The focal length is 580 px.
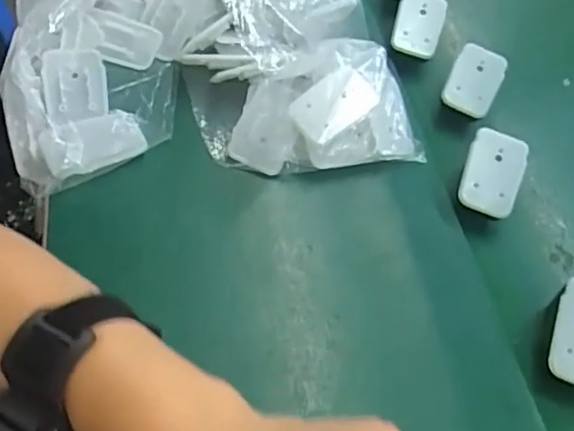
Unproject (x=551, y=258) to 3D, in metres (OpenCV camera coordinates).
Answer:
(0.201, 0.032, 0.438)

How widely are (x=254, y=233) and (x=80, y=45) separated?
0.203 m

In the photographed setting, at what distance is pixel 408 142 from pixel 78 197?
9.74 inches

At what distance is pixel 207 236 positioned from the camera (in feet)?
1.324

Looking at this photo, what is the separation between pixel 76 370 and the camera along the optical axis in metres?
0.244

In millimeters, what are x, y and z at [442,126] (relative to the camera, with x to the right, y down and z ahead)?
(135, -77, 501)

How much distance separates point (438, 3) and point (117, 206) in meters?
0.338

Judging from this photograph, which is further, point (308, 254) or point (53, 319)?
point (308, 254)

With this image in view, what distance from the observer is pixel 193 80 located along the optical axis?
483 millimetres

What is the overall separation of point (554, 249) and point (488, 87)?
5.80 inches

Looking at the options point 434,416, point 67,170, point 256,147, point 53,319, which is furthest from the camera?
point 256,147

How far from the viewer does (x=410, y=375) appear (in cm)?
35.7

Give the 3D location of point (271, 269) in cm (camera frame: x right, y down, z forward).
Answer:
(-1.1, 3.6, 38.5)

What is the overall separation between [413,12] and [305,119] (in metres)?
0.180

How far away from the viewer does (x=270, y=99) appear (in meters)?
0.432

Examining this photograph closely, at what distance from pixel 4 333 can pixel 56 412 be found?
1.83 inches

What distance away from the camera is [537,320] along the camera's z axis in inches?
16.06

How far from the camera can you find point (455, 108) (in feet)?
1.605

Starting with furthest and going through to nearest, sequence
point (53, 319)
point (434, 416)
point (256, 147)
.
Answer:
1. point (256, 147)
2. point (434, 416)
3. point (53, 319)

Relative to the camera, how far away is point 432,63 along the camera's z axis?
1.699ft

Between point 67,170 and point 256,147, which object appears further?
point 256,147

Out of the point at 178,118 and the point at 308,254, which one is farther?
the point at 178,118

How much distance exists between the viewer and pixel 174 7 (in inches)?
18.75
